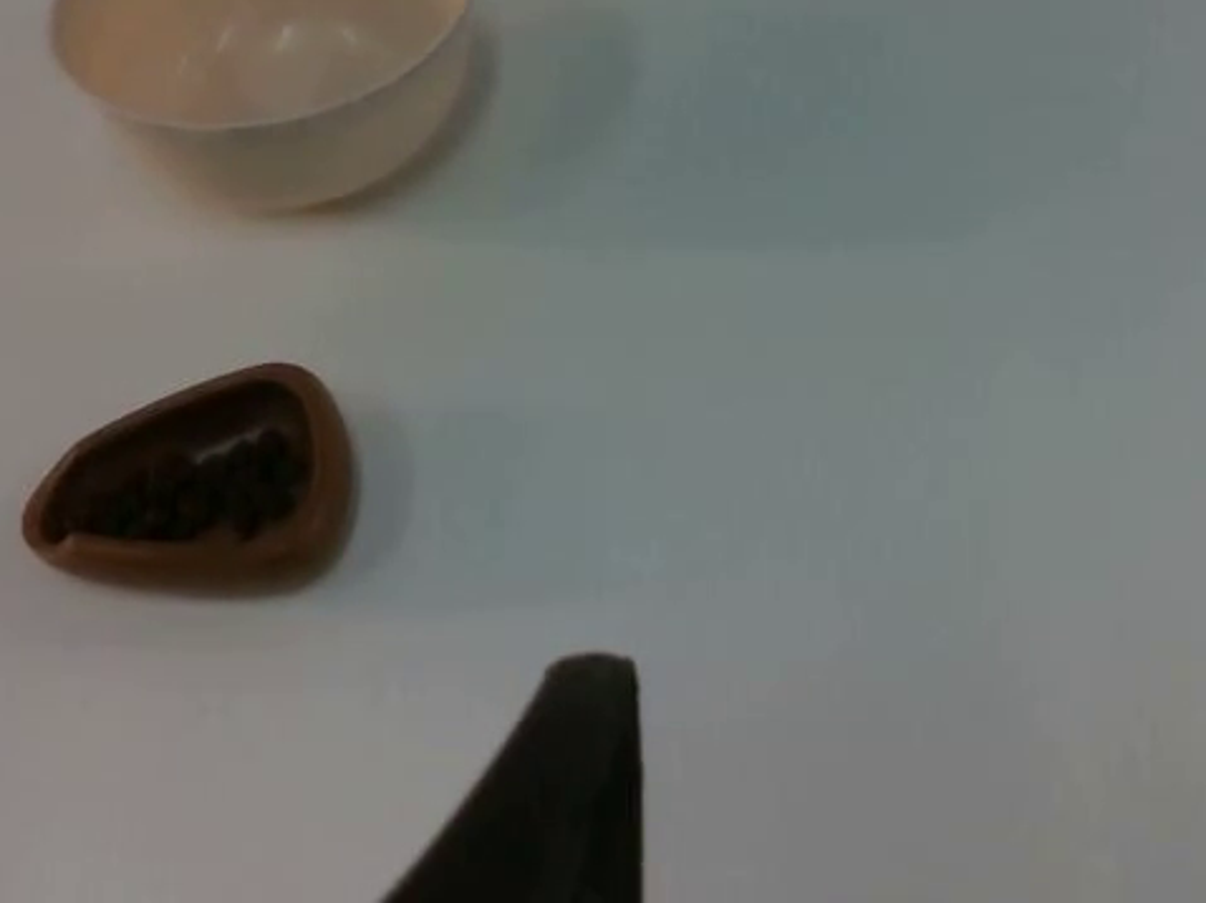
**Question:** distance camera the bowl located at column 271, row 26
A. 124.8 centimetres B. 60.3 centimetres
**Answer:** B

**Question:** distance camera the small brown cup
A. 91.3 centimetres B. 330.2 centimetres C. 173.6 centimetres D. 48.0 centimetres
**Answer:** D

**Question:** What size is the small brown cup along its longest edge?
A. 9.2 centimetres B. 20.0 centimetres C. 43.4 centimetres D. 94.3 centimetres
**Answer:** A

